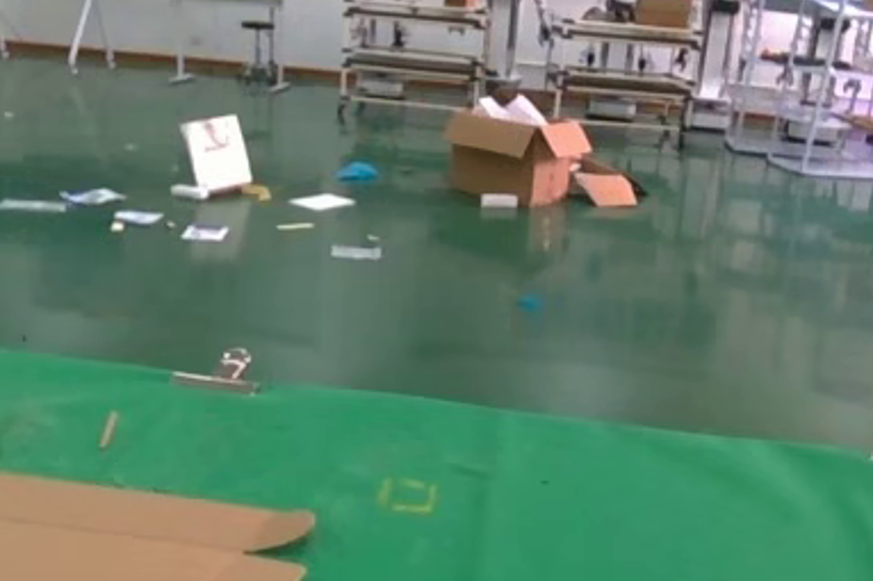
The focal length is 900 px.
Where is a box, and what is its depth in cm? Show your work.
Location: (500, 156)
Edge pixels: (452, 154), (570, 166)
Apparent size = √((570 − 452)² + (166 − 154)²) = 119 px
Actual size ≈ 58.4 cm
Distance from the camera = focal length × actual size / apparent size = 900 × 58.4 / 119 = 441.7 cm
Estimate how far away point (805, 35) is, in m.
5.204
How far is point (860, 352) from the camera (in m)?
2.854
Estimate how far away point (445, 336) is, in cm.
283.0
